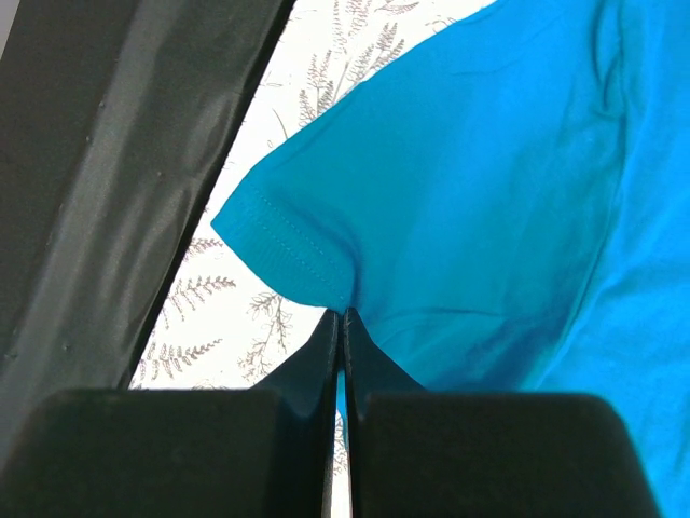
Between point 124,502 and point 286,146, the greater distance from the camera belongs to point 286,146.
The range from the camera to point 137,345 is 213 mm.
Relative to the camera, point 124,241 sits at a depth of 209 mm.
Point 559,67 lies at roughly 173 mm from the camera.
